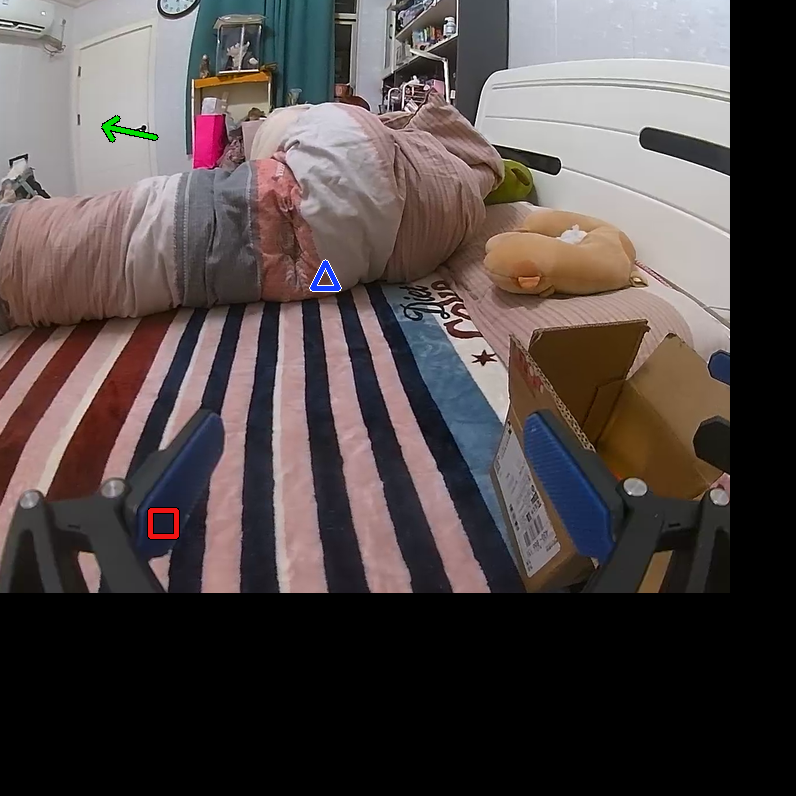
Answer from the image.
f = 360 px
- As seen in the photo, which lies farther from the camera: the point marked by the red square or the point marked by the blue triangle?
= point marked by the blue triangle
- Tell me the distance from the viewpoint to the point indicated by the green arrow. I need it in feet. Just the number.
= 7.4
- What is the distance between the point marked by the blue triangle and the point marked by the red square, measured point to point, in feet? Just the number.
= 1.9
